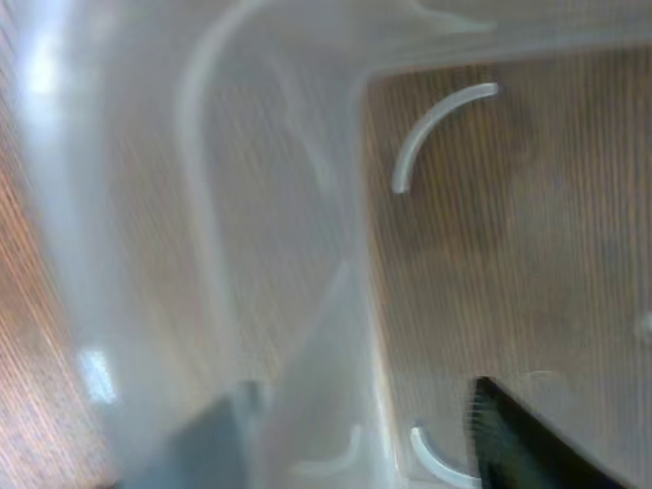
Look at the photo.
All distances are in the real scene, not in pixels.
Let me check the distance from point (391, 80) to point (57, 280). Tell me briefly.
I'd say 0.139 m.
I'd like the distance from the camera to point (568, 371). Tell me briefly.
Approximately 0.141 m.
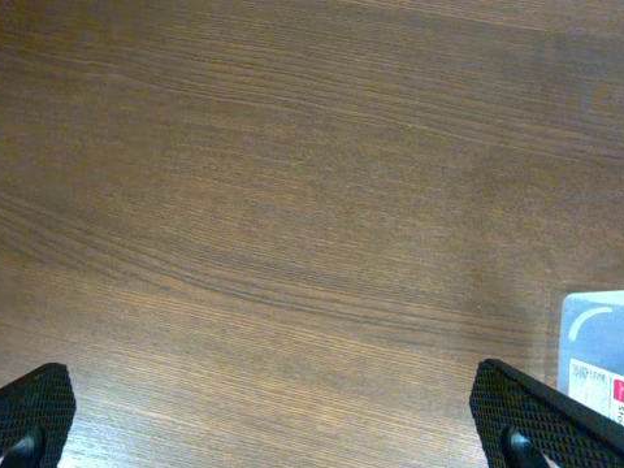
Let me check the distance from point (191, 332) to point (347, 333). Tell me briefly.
I'd say 0.127 m.
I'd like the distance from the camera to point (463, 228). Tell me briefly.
Approximately 0.350 m.
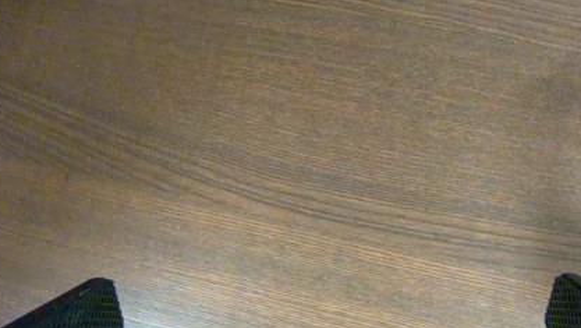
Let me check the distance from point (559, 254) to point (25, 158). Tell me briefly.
I'd say 0.429 m.
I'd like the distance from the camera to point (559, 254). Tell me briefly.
Approximately 0.314 m.
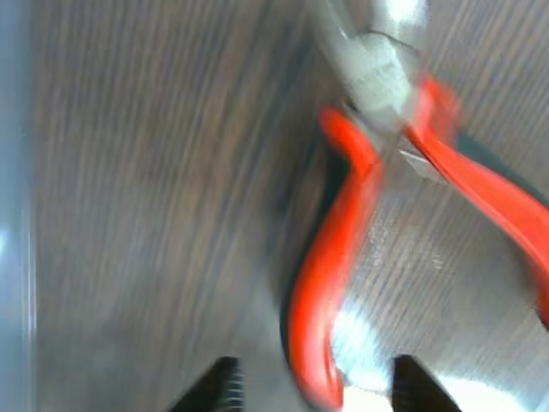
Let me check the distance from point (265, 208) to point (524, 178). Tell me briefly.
I'd say 0.066 m.
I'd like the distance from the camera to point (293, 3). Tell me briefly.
Approximately 0.098 m.
